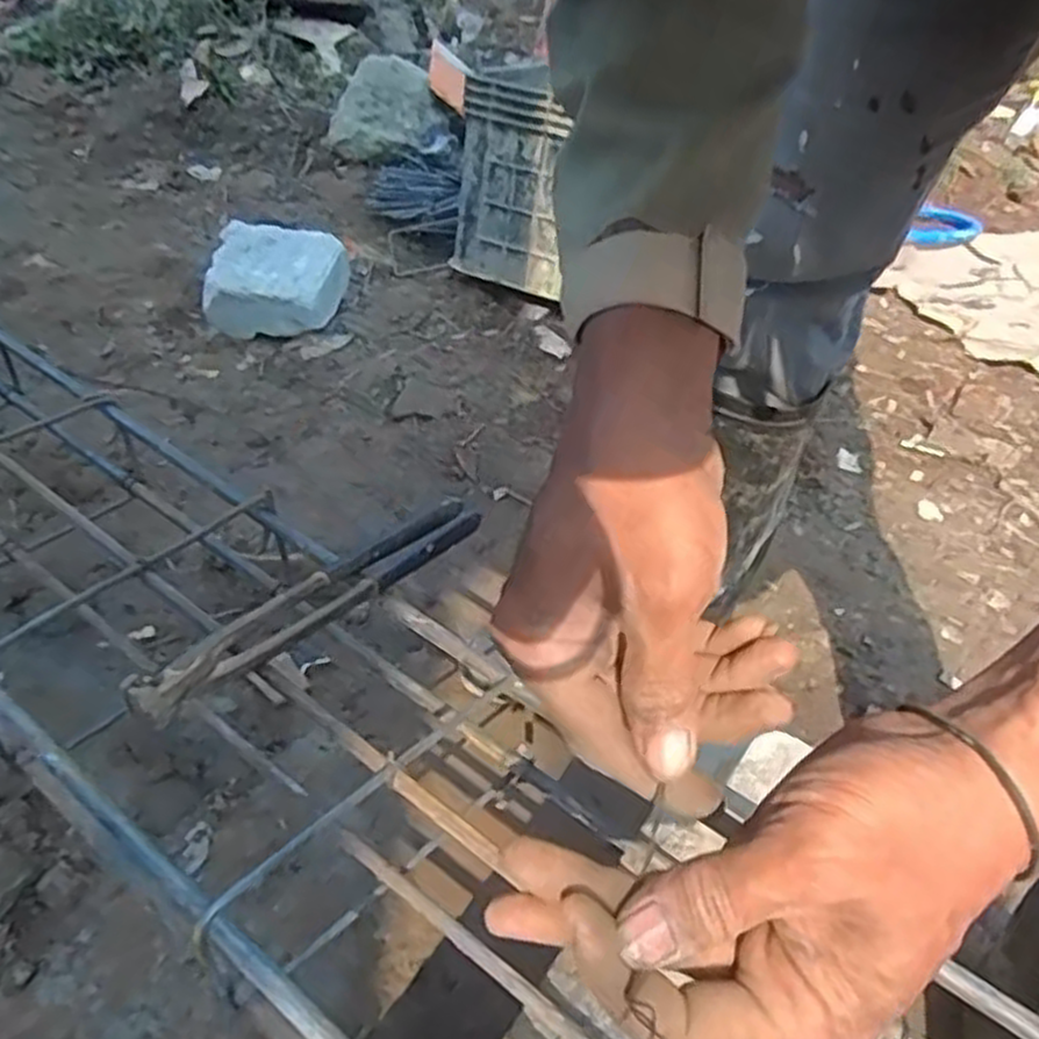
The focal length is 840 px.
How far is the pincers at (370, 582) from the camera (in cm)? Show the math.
Endpoints: (134, 711), (467, 511)
Actual span ≈ 21.4 cm
Apparent span = √((467 − 134)² + (711 − 511)²) = 388 px
Distance = focal length × actual span ÷ apparent span = 840 × 21.4 ÷ 388 = 46.3 cm
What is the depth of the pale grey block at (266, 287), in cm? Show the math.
Endpoints: (203, 282), (349, 281)
Actual span ≈ 23.3 cm
Apparent span = √((349 − 203)² + (282 − 281)²) = 146 px
Distance = focal length × actual span ÷ apparent span = 840 × 23.3 ÷ 146 = 134.1 cm
